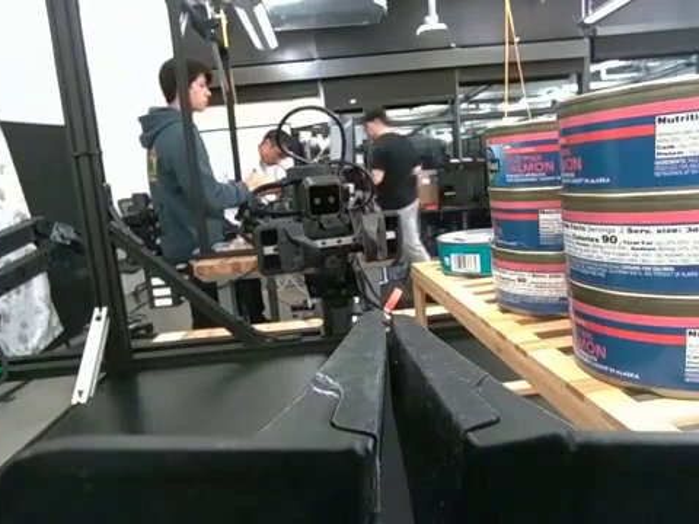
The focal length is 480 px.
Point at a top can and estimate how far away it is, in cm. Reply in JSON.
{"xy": [682, 131], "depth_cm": 16.6}
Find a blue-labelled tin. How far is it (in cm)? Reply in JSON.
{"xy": [679, 347], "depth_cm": 18.2}
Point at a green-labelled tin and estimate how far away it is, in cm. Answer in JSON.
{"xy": [462, 245], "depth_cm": 43.5}
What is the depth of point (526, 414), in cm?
6.3
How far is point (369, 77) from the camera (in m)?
4.220
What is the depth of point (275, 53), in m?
4.118
